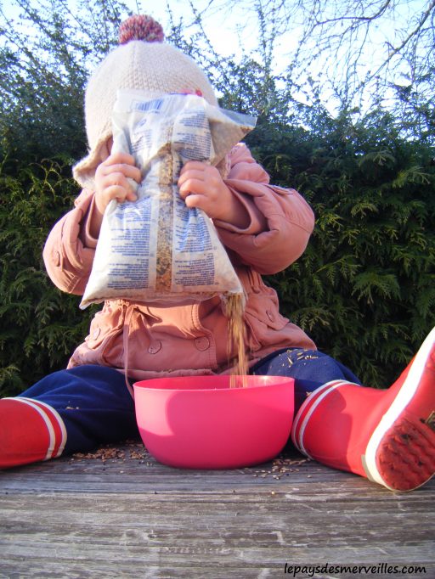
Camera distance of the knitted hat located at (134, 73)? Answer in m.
1.115 m
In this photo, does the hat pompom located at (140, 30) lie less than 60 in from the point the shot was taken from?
Yes
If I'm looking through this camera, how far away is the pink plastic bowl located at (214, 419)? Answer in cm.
91.9 cm
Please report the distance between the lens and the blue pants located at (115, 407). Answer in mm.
1076 mm
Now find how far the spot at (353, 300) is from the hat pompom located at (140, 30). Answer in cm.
64.6 cm
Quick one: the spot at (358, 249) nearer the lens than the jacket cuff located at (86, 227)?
No
